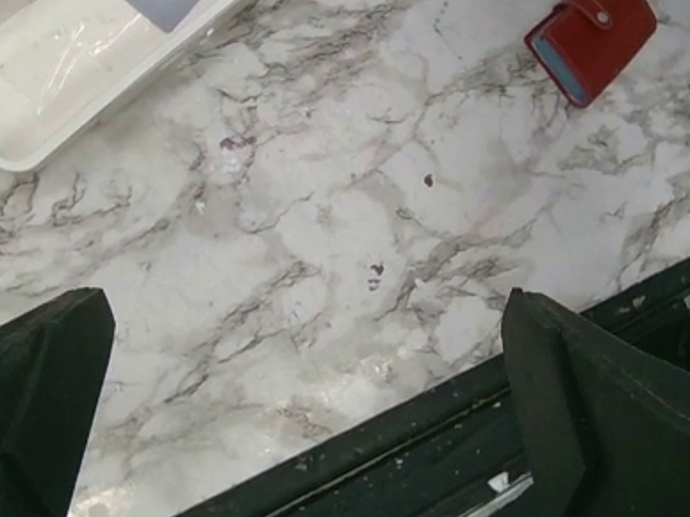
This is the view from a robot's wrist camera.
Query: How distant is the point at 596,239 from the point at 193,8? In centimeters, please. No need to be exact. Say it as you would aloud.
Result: thirty-six centimetres
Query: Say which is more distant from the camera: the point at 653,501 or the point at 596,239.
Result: the point at 596,239
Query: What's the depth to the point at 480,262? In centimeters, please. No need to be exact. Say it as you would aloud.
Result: fifty-three centimetres
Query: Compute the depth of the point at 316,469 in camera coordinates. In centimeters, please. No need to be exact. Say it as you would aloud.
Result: forty-seven centimetres
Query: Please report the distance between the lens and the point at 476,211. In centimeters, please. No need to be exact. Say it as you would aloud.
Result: fifty-three centimetres
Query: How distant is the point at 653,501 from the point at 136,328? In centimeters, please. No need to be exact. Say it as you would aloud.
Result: thirty-eight centimetres
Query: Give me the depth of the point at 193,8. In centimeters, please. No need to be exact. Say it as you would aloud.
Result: forty-six centimetres
